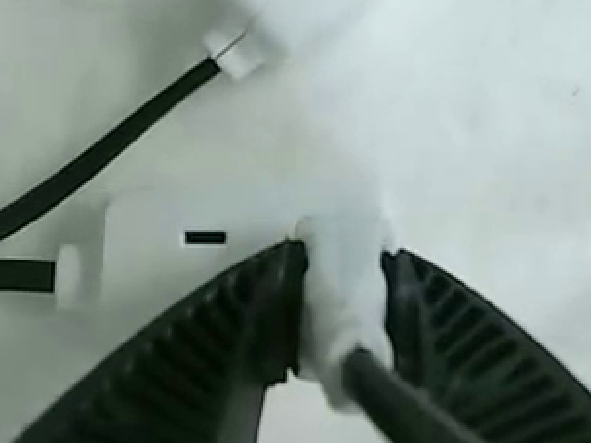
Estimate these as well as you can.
Measured point to point, pixel (x=53, y=203) and the white outlet socket at (x=153, y=248) are 0.019 metres apart.
From the viewpoint, pixel (x=566, y=324) is farther than pixel (x=371, y=371) by approximately 0.067 metres.
Looking through the camera, the white outlet socket at (x=153, y=248) is about 0.162 metres away.
From where the picture was taken, pixel (x=14, y=244) is about 0.170 metres away.
From the look of it, pixel (x=433, y=63) is 0.165 metres from the camera.
Going straight from pixel (x=371, y=371) to pixel (x=14, y=244) covers 0.096 metres.
